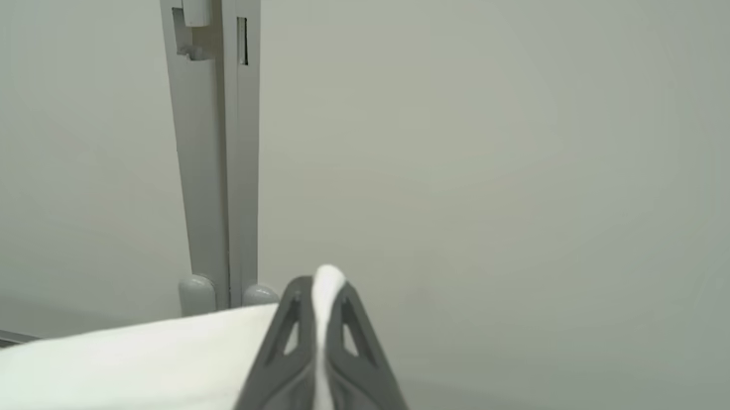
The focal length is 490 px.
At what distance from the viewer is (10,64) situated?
411 millimetres

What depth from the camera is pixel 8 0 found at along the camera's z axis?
15.05 inches

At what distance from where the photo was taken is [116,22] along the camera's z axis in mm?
394

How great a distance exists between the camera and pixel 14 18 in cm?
38.9
